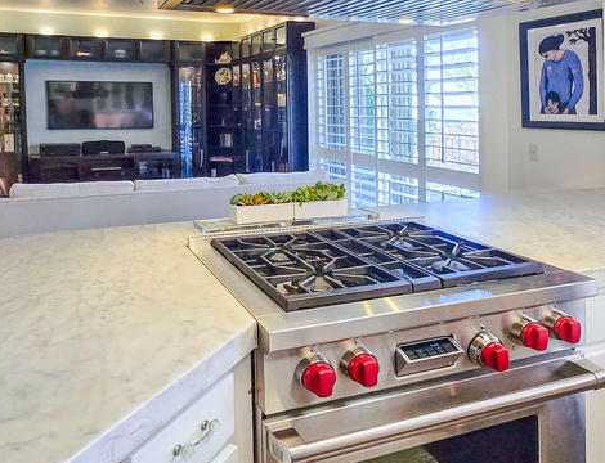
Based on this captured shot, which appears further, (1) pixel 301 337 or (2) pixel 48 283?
(2) pixel 48 283

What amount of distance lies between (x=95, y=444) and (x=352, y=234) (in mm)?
1281

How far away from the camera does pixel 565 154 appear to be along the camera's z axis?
3.36m

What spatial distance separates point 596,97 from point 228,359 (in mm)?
2556

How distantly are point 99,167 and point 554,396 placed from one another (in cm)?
759

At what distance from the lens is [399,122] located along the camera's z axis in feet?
16.6

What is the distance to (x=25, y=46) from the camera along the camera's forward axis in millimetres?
7920

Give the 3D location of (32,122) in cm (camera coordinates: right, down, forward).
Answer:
(-332, -135, 832)

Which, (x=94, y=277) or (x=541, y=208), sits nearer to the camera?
(x=94, y=277)

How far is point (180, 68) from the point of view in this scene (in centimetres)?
863

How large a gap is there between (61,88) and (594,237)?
24.9 feet

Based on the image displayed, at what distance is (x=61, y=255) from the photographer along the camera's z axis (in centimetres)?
195

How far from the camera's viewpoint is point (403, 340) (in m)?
1.41

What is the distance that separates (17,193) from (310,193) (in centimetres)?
211

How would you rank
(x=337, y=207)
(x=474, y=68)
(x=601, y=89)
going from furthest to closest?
(x=474, y=68) > (x=601, y=89) > (x=337, y=207)

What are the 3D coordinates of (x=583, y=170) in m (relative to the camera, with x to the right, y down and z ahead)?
(1.39, -0.31, 3.26)

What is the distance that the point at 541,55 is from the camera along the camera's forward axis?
3.38m

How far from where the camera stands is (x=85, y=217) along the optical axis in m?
3.63

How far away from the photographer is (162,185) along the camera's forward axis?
12.8ft

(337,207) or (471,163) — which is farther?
(471,163)

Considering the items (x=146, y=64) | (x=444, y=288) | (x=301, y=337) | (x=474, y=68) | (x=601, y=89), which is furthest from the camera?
(x=146, y=64)

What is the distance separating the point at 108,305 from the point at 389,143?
13.4 feet

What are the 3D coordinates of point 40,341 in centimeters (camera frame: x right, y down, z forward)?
(-46, 19, 122)
